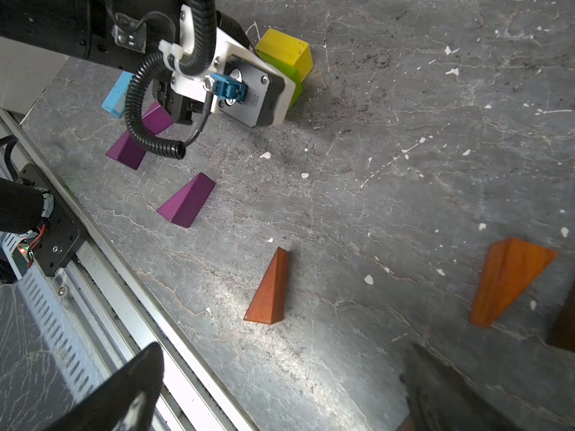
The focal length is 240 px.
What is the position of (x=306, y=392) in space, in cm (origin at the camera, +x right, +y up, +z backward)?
(1.6, -13.7, -20.0)

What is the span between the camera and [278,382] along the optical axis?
0.682 ft

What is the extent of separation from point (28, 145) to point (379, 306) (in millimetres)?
595

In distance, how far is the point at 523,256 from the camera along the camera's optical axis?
0.513 ft

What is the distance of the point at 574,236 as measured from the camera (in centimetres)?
17.6

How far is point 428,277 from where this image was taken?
196 mm

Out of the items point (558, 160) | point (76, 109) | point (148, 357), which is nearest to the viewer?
point (148, 357)

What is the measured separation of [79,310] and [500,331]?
0.416 m

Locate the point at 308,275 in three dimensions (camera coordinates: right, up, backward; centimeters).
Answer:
(1.9, -5.2, -22.4)

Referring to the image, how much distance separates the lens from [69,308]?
0.290 m

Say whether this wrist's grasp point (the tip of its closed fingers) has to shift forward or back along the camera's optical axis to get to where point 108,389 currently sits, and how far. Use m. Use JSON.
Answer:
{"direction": "back", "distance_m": 0.026}

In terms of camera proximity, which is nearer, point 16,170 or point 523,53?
point 523,53

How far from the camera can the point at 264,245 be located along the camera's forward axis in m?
0.243

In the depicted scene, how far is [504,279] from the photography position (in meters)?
0.157

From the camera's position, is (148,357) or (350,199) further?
(350,199)

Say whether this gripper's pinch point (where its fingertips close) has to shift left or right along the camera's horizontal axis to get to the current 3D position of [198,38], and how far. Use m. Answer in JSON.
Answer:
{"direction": "left", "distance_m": 0.042}

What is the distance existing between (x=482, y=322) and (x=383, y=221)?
9.4 cm

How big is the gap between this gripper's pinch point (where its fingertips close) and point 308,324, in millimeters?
125

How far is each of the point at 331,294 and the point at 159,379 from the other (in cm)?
15.0

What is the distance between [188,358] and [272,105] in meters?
0.230

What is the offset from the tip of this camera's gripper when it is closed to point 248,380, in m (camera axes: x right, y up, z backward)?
(-0.035, -0.086, -0.120)

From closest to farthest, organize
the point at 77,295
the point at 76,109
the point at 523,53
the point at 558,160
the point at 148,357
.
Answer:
the point at 148,357
the point at 558,160
the point at 523,53
the point at 77,295
the point at 76,109

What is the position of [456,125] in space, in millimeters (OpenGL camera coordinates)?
(155, 77, -219)

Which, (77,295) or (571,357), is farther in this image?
(77,295)

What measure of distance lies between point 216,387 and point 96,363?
14.7cm

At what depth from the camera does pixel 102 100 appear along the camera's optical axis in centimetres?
38.4

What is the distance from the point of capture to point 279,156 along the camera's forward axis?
0.868 feet
